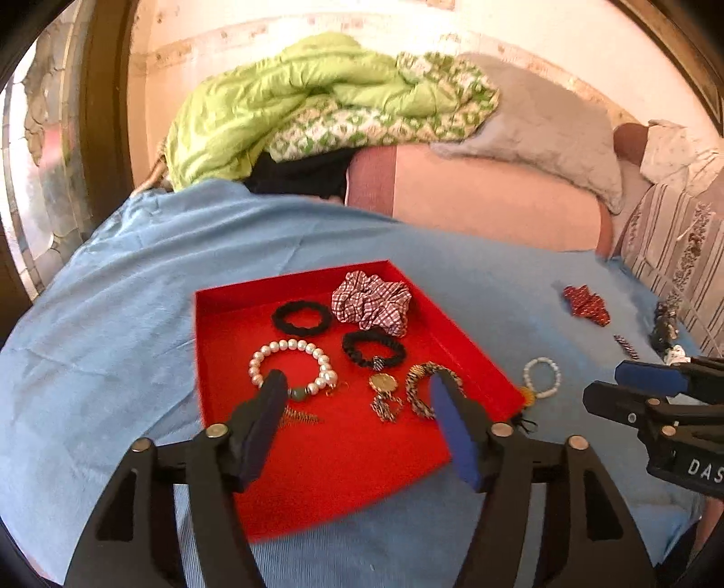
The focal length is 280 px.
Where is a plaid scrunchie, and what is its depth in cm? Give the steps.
Pixel: (365, 301)
Opposite edges: (332, 293), (406, 311)
Apparent span = √((406 - 332)² + (311 - 293)²) = 76 px
True span ≈ 7.9 cm
Distance from the camera = focal length × true span / apparent span = 280 × 7.9 / 76 = 29.1 cm
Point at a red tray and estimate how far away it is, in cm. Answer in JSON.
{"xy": [325, 470], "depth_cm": 17.0}
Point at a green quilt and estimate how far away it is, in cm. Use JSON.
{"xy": [325, 94], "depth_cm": 54.1}
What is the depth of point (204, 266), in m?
0.338
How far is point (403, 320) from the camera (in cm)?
28.7
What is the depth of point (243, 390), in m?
0.211
